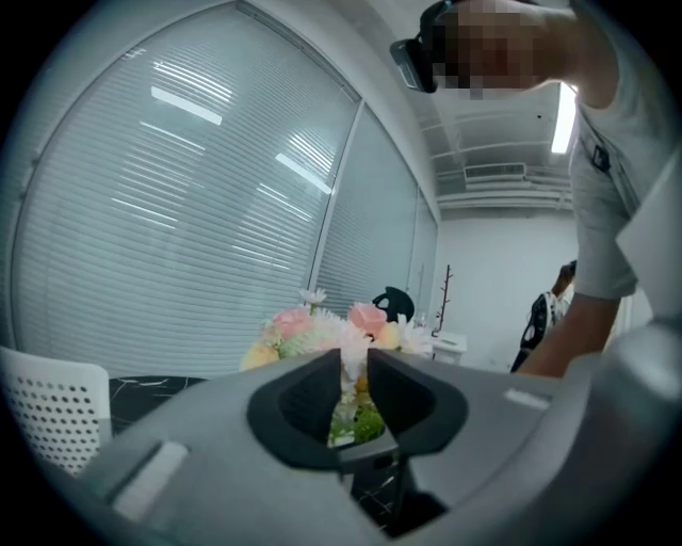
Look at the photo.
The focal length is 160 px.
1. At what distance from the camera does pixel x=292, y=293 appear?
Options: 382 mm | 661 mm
661 mm
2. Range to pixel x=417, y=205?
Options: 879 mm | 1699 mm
1699 mm
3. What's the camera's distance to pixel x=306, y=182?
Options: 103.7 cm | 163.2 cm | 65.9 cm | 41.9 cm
65.9 cm
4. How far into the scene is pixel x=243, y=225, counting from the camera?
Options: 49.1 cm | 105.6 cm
49.1 cm
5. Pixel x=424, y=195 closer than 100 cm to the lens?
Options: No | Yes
No
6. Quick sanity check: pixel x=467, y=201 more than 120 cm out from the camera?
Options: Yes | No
Yes
